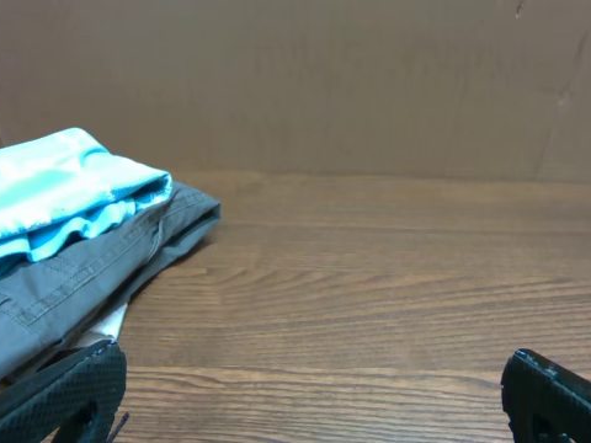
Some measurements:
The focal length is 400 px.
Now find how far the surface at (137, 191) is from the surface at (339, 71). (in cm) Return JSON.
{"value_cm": 31.3}
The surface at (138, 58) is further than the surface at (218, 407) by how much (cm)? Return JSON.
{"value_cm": 26.6}
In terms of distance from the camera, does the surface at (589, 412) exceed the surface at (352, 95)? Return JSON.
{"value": false}
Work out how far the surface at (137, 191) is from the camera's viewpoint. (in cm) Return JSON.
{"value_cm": 36.8}
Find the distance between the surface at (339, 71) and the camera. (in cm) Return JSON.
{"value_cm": 53.4}
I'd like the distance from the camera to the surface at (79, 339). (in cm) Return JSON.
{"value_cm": 31.1}
